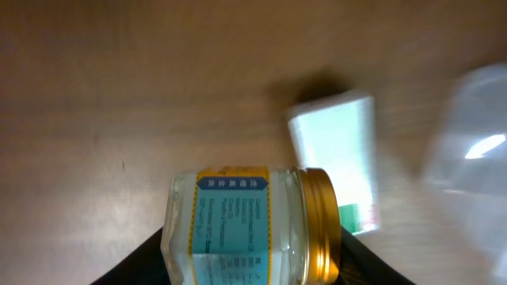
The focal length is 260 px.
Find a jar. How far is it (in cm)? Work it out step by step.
Location: (252, 233)
Edges: (164, 225), (340, 226)
Size in pixels = √((340 - 164)² + (226 - 225)²) = 176 px
Actual size ≈ 5.0 cm
Depth = focal length · actual size / size in pixels = 260 · 5.0 / 176 = 7.4 cm
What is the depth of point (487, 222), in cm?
24.1
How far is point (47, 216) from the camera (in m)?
0.238
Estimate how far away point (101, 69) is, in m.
0.183
